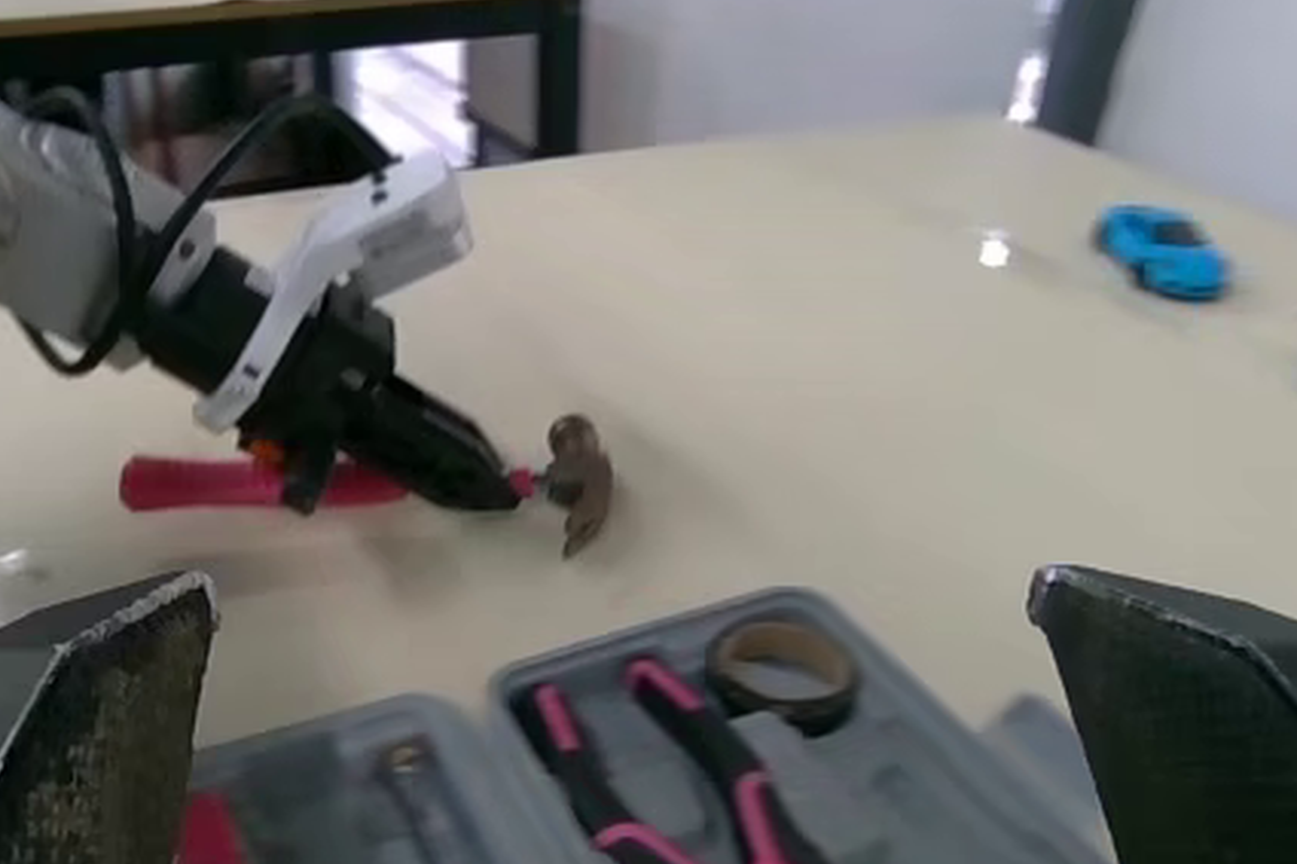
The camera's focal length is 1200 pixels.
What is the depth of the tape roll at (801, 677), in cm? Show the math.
Real span ≈ 4.4 cm
Edge pixels: (708, 651), (855, 693)
Span in the image = √((855 − 708)² + (693 − 651)²) = 153 px
Distance from the camera = focal length × real span ÷ span in the image = 1200 × 4.4 ÷ 153 = 34.5 cm
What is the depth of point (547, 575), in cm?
41.2
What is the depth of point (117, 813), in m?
0.079
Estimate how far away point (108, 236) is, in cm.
37.0
